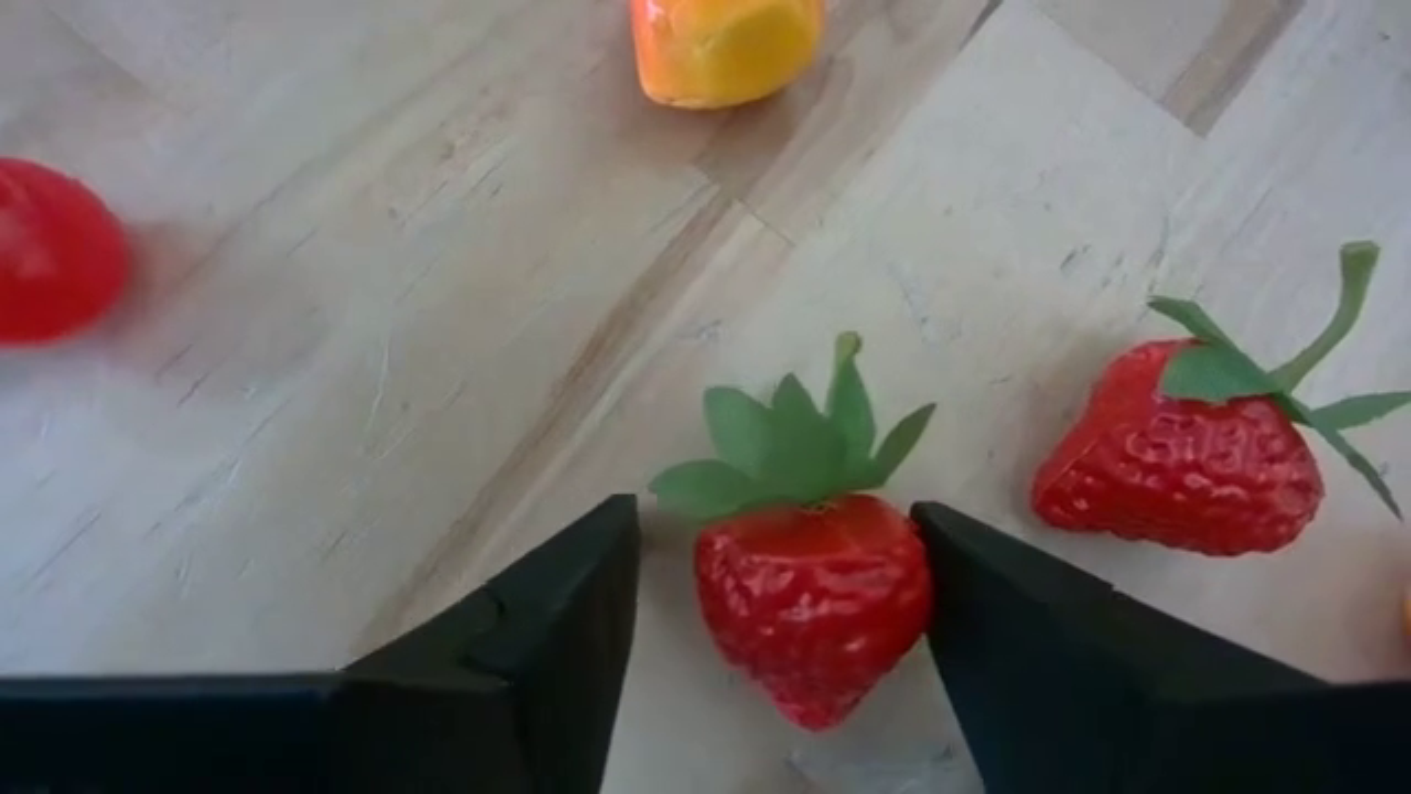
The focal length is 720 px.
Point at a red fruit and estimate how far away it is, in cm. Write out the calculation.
Location: (45, 248)
Endpoints: (67, 177), (67, 336)
Apparent size = 336 - 177 = 159 px
Real size ≈ 2.2 cm
Depth = focal length × real size / apparent size = 720 × 2.2 / 159 = 10.0 cm
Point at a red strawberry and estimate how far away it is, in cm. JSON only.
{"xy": [812, 596], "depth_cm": 8.5}
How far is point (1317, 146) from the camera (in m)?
0.127
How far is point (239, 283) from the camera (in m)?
0.108
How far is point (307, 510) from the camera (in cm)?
10.5
